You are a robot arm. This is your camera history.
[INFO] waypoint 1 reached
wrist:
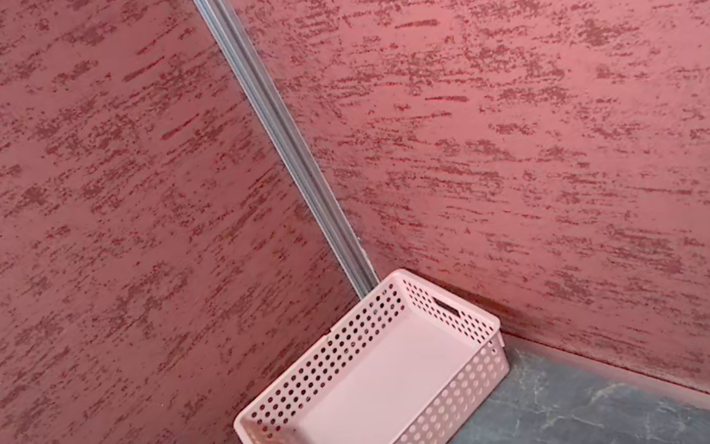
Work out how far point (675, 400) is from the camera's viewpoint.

I'd estimate 66.3 centimeters.

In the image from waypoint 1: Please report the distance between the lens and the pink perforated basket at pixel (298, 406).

93.0 centimeters, roughly.

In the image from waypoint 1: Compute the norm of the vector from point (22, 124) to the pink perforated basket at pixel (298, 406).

Best guess: 52.8 centimeters.

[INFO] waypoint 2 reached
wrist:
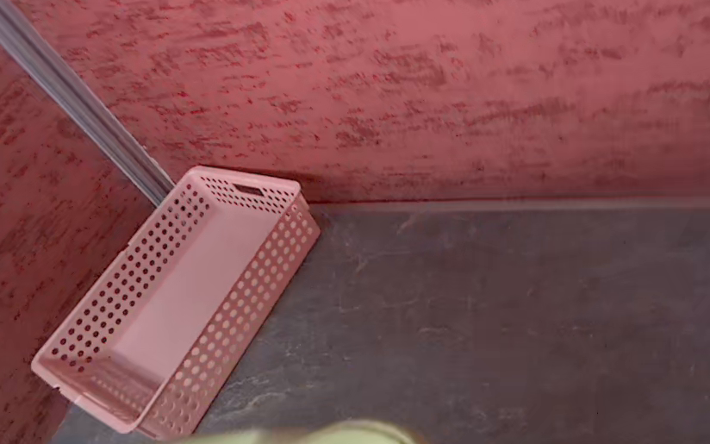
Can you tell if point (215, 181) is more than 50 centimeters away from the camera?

yes

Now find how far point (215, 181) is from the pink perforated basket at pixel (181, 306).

The distance is about 18.2 centimeters.

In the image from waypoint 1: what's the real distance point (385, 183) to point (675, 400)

My estimate is 45.8 centimeters.

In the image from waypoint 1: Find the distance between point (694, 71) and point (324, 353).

Straight line: 66.4 centimeters.

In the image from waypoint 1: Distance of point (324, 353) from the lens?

Looks like 93.6 centimeters.

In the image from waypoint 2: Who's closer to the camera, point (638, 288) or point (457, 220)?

Point (638, 288) is the nearer one.

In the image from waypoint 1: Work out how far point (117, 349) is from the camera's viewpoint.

Estimated at 83.7 centimeters.

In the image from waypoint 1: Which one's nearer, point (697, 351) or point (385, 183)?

Going with point (697, 351).

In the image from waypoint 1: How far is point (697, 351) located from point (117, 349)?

Approximately 73.8 centimeters.

